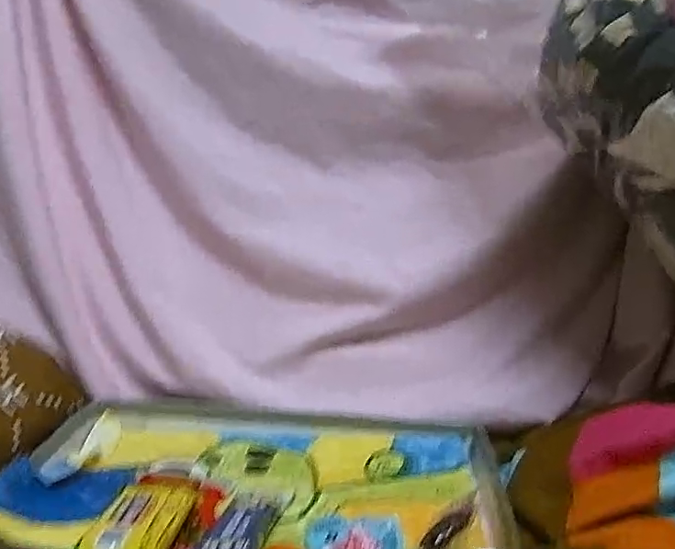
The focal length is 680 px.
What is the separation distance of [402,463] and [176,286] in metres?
0.266

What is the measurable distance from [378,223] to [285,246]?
0.091 meters

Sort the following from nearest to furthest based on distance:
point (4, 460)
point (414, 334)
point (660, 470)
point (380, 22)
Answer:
point (660, 470) → point (4, 460) → point (414, 334) → point (380, 22)

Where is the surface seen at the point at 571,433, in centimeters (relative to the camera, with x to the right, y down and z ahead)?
(17.1, 10.8, 46.2)

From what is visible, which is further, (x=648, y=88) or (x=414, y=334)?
(x=414, y=334)

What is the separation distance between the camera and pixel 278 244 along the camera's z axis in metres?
0.637

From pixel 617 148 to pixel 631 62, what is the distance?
7.7 centimetres

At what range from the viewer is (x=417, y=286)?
0.621 meters

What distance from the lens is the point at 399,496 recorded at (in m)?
0.504

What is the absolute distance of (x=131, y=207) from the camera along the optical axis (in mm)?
656

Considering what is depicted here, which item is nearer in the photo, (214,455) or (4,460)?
(4,460)

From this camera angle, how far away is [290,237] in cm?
64.0

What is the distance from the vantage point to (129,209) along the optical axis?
65.4cm

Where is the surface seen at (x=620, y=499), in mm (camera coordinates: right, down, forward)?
(185, 135, 392)

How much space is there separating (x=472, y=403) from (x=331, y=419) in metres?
0.127

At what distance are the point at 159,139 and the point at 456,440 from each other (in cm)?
40.4

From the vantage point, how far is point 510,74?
2.182ft

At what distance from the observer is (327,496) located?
1.633 feet

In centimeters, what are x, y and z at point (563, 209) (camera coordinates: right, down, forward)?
(22.3, -6.9, 64.9)

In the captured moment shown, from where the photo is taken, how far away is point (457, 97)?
2.176 ft

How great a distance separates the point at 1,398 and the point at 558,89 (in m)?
0.499

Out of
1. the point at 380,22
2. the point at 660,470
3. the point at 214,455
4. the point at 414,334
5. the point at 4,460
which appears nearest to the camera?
the point at 660,470

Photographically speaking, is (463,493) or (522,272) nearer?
(463,493)
